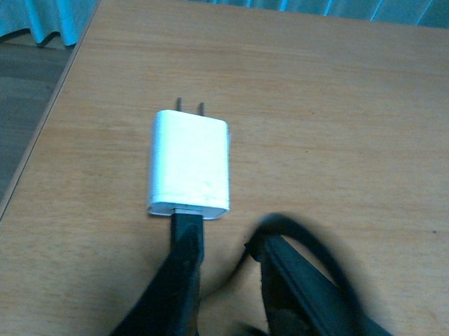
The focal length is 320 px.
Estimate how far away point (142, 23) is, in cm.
32.3
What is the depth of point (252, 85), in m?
0.27
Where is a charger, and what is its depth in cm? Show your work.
Location: (187, 166)
Edges: (149, 162), (230, 166)
Span in the image = √((230 − 149)² + (166 − 162)²) = 81 px
Physical span ≈ 4.1 cm
Depth = focal length × physical span / span in the image = 320 × 4.1 / 81 = 16.2 cm
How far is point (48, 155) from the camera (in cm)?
18.5
